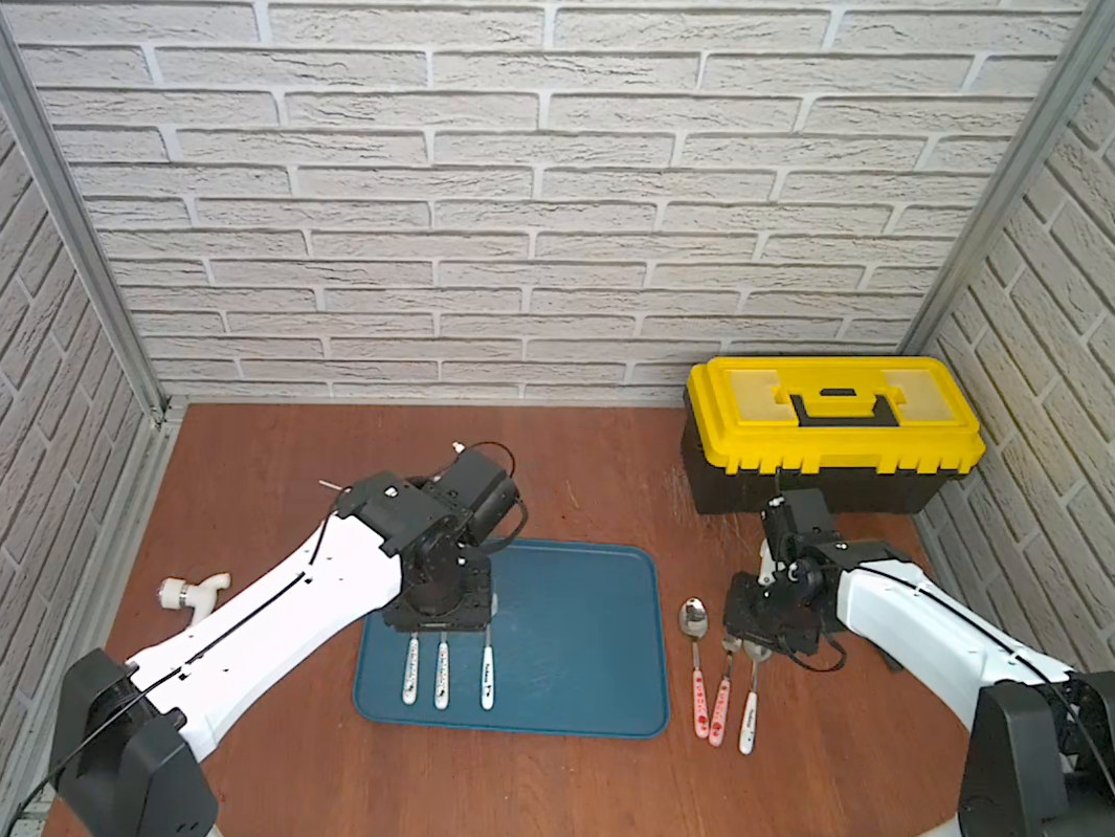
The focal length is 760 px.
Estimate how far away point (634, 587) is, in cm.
101.5
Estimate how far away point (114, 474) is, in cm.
116.0
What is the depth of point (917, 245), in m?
1.044
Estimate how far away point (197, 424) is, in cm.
121.6
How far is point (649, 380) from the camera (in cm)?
123.1
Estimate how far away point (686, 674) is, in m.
0.939
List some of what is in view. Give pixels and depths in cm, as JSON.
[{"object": "yellow and black toolbox", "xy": [761, 436], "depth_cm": 97.7}]
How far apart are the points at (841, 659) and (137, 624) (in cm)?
83.2
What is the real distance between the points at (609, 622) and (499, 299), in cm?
49.0
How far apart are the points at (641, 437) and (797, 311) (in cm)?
29.3
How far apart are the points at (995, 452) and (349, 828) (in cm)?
92.4
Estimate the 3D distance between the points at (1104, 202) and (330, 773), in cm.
106.0
